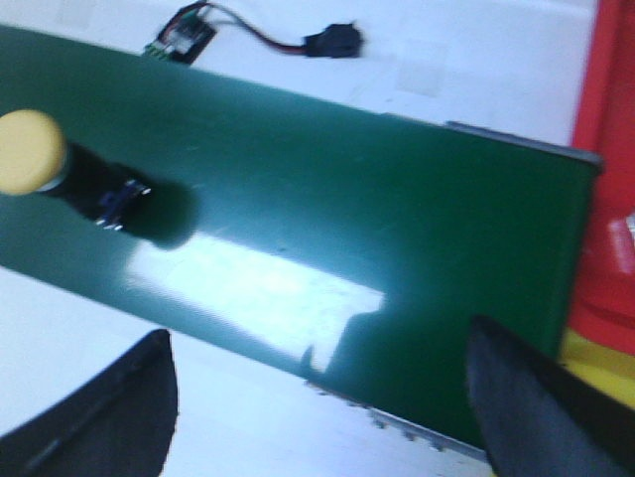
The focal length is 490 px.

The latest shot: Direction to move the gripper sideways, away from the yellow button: right.
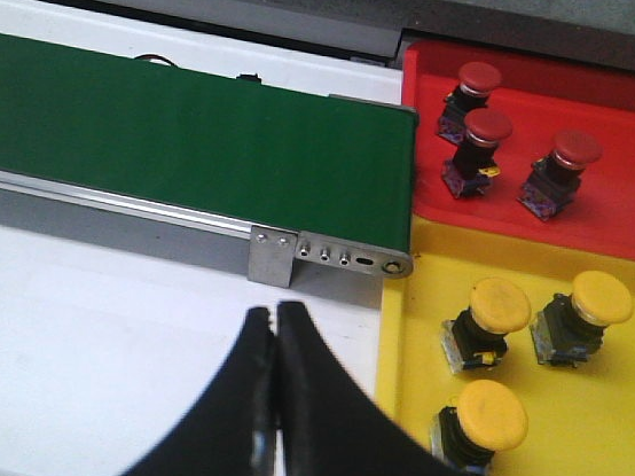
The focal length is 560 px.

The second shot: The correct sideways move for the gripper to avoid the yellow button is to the left.
